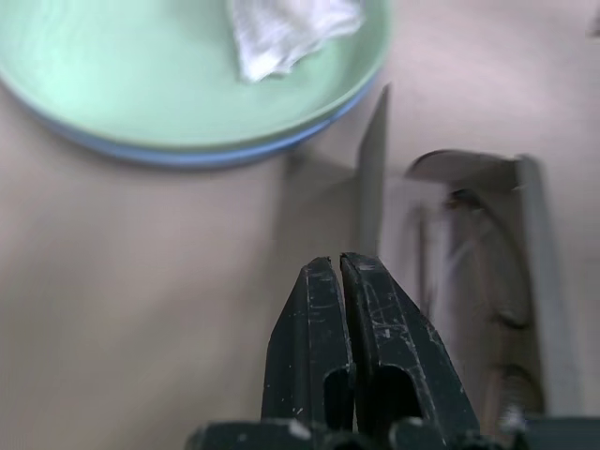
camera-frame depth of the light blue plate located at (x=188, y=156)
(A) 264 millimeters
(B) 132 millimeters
(B)
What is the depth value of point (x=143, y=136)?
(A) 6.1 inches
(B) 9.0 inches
(A)
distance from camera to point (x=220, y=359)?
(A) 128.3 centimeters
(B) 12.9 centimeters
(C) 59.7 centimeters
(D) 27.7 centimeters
(B)
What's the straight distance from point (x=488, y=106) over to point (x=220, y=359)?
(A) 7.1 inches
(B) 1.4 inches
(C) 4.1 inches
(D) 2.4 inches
(A)
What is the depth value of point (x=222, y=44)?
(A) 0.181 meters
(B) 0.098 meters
(A)
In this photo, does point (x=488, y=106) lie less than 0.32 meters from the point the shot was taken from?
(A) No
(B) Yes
(B)
